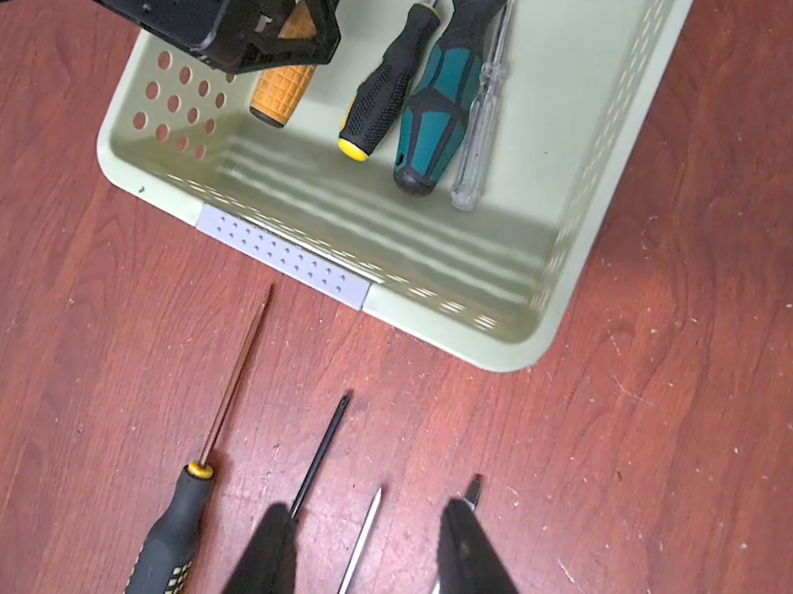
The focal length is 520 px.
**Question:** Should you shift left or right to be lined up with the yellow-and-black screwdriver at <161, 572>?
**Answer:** Left.

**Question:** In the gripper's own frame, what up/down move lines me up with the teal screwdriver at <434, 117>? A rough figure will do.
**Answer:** 2 centimeters up.

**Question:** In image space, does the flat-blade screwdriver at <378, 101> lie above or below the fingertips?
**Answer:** Above.

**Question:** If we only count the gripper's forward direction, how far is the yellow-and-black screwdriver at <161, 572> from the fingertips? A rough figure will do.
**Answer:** 10 centimeters.

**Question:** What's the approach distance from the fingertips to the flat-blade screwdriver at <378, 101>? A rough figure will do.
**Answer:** 20 centimeters.

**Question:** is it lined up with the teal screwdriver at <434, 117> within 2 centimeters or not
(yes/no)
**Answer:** No.

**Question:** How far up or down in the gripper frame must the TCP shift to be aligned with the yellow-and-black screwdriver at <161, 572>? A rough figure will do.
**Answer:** 18 centimeters down.

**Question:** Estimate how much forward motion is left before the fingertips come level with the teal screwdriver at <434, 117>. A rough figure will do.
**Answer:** 18 centimeters.

